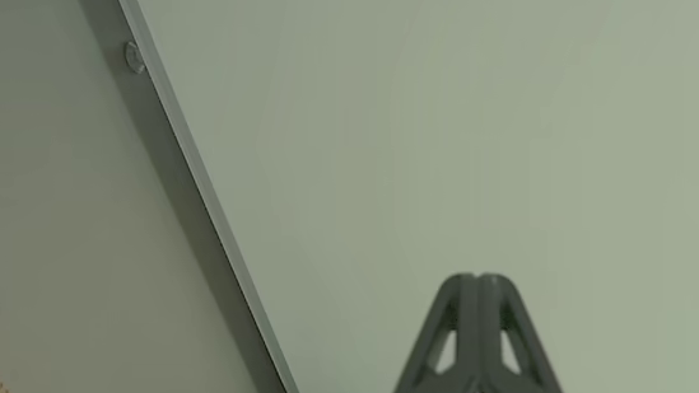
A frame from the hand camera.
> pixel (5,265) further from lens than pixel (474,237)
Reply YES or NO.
NO.
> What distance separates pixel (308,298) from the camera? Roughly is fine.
Depth: 85 centimetres.
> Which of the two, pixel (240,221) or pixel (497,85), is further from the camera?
Pixel (240,221), by depth.
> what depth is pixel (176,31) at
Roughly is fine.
Close to 72 centimetres.
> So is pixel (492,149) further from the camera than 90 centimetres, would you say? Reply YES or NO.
NO.
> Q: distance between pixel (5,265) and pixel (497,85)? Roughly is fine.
Just about 50 centimetres.
